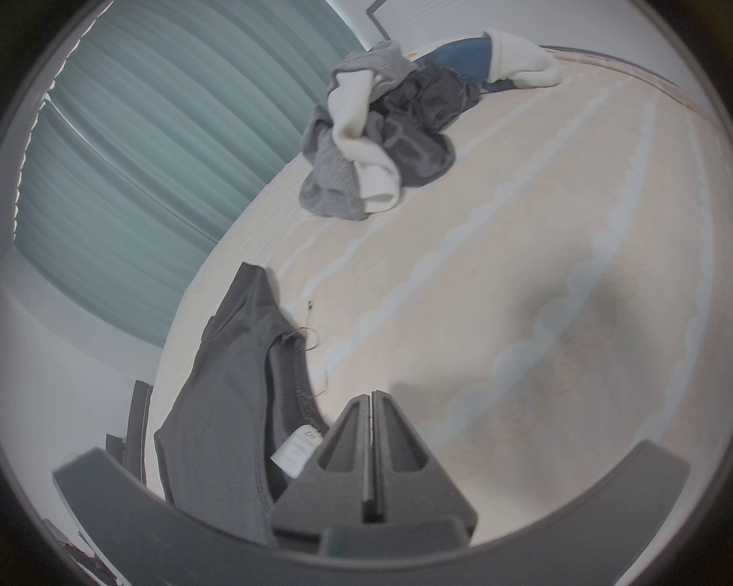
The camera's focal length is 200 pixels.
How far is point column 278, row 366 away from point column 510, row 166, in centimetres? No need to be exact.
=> around 24 centimetres
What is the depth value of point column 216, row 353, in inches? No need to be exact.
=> around 9 inches
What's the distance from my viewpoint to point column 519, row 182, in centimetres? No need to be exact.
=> around 11 centimetres
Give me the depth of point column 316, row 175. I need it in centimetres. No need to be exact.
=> around 20 centimetres
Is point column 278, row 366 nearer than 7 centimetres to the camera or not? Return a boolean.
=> false
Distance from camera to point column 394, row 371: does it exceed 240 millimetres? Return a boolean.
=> false
